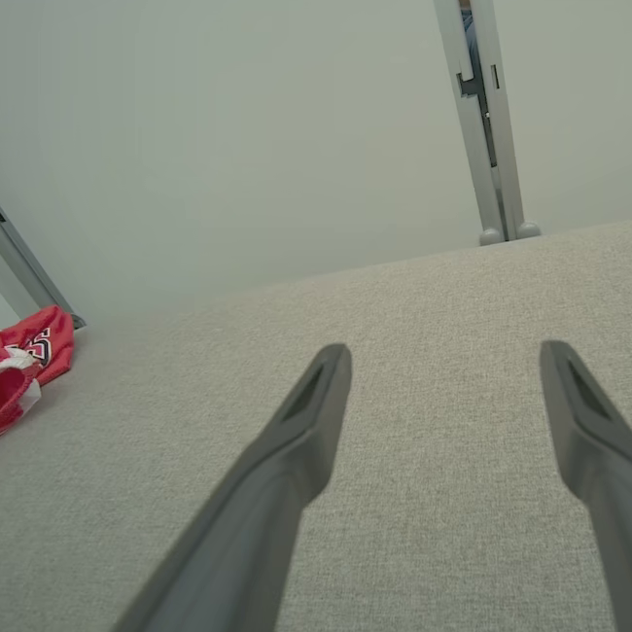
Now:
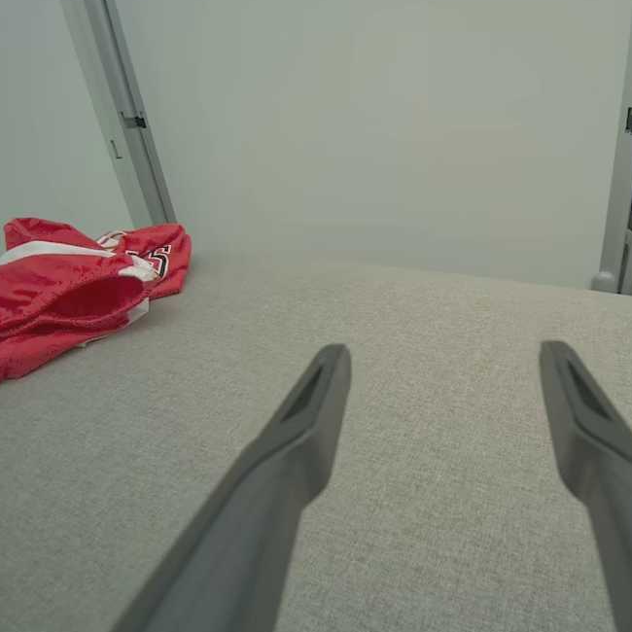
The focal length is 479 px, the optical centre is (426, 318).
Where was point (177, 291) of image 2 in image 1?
[66, 369]
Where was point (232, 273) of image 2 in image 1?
[120, 335]
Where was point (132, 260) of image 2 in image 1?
[8, 352]
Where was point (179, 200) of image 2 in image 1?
[63, 283]
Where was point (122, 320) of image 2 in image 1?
[16, 412]
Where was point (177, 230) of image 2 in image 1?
[53, 312]
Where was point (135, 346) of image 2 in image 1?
[33, 432]
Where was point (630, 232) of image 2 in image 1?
[498, 188]
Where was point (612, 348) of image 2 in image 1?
[467, 294]
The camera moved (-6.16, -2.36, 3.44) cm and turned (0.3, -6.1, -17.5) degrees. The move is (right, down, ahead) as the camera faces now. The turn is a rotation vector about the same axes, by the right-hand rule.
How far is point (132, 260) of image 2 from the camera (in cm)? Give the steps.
Match in image 1: (8, 352)
Lens distortion: too large to triangulate
Depth ≈ 43.2 cm
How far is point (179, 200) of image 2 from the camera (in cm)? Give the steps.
Match in image 1: (63, 283)
Lens distortion: too large to triangulate
Depth ≈ 110.0 cm
